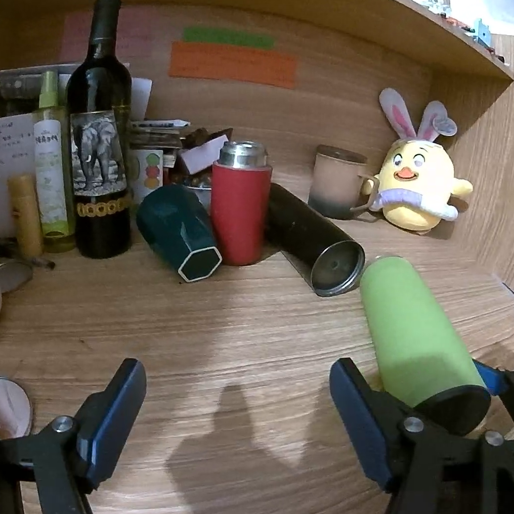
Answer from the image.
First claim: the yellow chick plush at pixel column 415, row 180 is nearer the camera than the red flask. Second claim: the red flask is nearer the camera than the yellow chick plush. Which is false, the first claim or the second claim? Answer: the first claim
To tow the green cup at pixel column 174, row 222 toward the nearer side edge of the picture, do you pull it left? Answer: yes
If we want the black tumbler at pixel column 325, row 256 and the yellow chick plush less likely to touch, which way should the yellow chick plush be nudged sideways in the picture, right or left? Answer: right
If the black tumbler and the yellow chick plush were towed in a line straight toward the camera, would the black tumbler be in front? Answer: yes
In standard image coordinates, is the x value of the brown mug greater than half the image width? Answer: yes
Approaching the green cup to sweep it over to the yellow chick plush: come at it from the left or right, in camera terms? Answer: left
